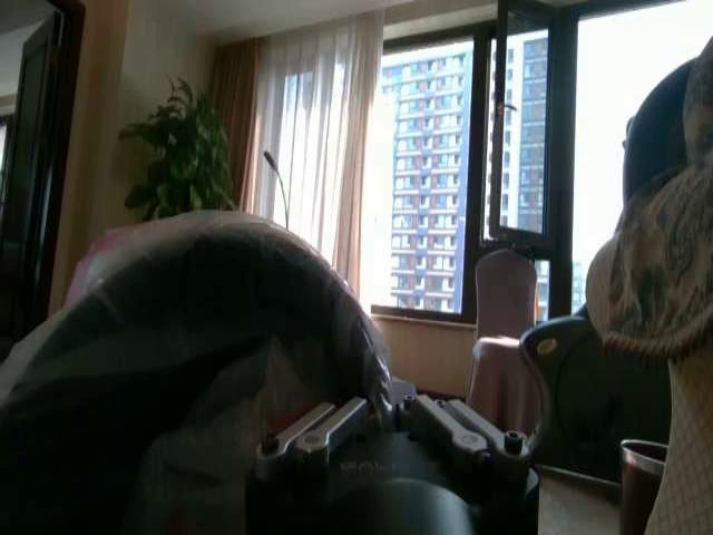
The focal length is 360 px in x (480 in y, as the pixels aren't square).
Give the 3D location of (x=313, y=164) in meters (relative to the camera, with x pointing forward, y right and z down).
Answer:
(3.101, -0.395, -0.709)

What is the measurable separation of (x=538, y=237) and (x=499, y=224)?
32.7 cm

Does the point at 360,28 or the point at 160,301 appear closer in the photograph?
the point at 160,301

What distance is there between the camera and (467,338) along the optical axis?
2.563m

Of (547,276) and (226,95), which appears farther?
(226,95)

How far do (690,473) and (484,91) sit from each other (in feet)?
8.580

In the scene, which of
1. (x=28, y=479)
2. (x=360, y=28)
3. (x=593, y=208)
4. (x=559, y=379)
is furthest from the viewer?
(x=360, y=28)

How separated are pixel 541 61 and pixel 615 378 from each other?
74.70 inches

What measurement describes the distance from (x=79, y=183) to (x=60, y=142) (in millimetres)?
260

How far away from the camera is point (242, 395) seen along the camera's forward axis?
21.6 cm

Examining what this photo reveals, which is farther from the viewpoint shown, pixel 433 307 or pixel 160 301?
pixel 433 307

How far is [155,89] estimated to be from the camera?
2.891 meters

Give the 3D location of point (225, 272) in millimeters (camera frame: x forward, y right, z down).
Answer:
(219, -81, -1)

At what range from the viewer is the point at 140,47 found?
108.56 inches

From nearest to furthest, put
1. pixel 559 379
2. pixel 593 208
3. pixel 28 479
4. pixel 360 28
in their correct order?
pixel 28 479 < pixel 559 379 < pixel 593 208 < pixel 360 28

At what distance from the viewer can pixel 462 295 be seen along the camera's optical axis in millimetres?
2786

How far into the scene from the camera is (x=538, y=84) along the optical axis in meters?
2.655

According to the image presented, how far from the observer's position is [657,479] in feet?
2.944

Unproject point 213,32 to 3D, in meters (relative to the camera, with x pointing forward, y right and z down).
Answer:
(3.255, -1.324, -1.643)

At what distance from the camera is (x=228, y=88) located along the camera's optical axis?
336.8 centimetres

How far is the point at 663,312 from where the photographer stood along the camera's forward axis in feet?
1.391

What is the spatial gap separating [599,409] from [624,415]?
0.089 metres

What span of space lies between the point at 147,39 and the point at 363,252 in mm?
2105
